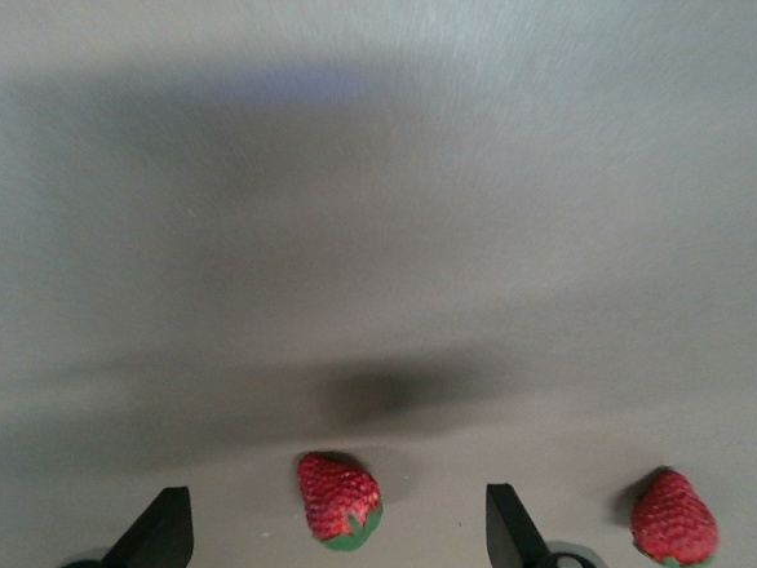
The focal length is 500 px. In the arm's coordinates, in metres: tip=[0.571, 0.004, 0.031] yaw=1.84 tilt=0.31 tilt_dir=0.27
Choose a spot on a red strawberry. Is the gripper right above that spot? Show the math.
Red strawberry: pixel (341, 496)
Where the gripper would land: (344, 424)
Offset right in the image: about -0.001 m
Offset up in the image: about -0.019 m
Image right, in the arm's axes = (cos(yaw), sin(yaw)) = (cos(1.84), sin(1.84)) = (-0.266, 0.964)
Image up, in the arm's axes = (-sin(yaw), cos(yaw)) = (-0.964, -0.266)
Move = offset right * image right + offset up * image up = -0.001 * (-0.266, 0.964) + (-0.019) * (-0.964, -0.266) = (0.019, 0.004) m
Goal = tip + move = (0.571, 0.004) + (0.019, 0.004) = (0.590, 0.008) m
Length of the move = sqrt(0.019^2 + 0.004^2) = 0.019 m
Lined up (within 0.02 m)? 0.019 < 0.02, so yes
